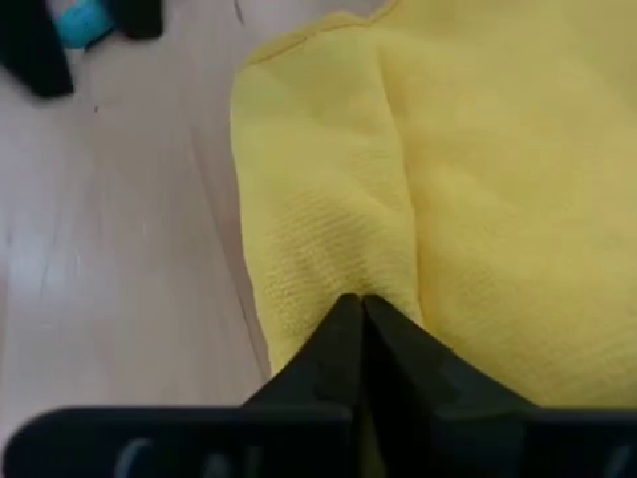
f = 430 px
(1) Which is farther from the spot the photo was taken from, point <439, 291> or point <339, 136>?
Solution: Point <339, 136>.
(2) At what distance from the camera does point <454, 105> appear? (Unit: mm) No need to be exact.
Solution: 134 millimeters.
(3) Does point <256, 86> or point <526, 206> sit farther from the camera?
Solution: Point <256, 86>.
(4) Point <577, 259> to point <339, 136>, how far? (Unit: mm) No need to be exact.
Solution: 71 millimeters.
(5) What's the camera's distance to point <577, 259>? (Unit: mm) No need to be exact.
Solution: 99 millimeters.
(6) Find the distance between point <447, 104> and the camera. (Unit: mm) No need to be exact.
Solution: 134 millimeters.
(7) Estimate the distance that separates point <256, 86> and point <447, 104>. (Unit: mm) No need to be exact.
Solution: 64 millimeters.
